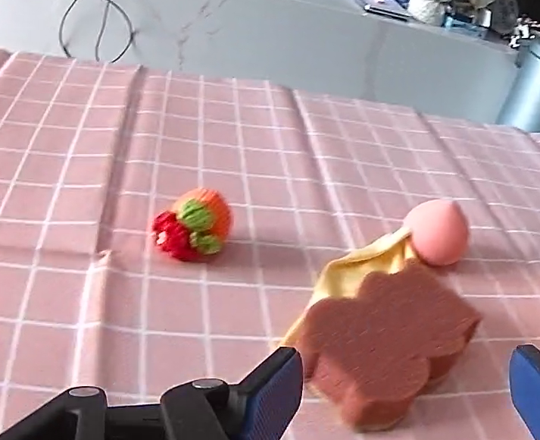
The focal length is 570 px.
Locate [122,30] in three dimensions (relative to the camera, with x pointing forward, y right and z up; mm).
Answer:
(1485, -431, 513)

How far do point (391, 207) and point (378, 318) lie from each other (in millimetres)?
192

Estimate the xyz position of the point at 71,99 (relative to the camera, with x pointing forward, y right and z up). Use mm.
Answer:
(541, -205, 118)

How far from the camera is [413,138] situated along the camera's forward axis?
62.8cm

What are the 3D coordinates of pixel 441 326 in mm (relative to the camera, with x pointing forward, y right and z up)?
(325, 101, -64)

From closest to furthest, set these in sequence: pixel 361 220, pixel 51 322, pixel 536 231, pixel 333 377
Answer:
pixel 333 377 < pixel 51 322 < pixel 361 220 < pixel 536 231

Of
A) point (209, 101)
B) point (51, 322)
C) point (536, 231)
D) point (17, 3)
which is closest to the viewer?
point (51, 322)

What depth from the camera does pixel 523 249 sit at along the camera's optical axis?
0.484 metres

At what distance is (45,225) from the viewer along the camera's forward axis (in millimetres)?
384

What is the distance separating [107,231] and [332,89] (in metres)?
1.359

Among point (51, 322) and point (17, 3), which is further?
point (17, 3)

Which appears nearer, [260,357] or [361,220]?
[260,357]

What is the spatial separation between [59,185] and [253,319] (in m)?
0.194

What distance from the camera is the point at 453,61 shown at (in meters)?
1.633

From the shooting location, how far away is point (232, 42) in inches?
60.78

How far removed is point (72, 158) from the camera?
0.460 m

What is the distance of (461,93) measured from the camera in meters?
1.705

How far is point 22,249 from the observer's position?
36.0 centimetres

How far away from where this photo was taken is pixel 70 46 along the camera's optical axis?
58.53 inches

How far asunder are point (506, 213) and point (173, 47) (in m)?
1.223

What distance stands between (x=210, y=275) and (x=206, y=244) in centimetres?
2.2

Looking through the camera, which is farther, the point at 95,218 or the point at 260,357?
the point at 95,218

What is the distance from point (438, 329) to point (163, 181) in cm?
25.0
